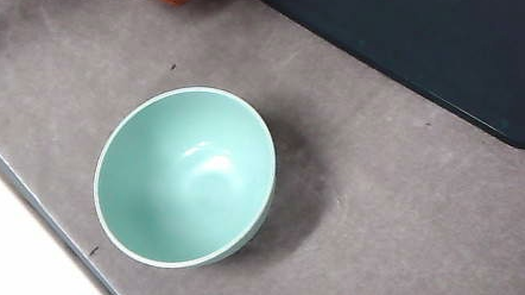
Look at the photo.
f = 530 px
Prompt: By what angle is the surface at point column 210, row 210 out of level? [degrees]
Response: 6 deg

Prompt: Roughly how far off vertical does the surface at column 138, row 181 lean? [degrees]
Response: 28 deg

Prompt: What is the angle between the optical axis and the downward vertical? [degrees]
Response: 27 deg

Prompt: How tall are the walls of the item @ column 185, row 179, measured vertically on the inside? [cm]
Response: 6 cm

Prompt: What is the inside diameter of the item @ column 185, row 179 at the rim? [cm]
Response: 11 cm

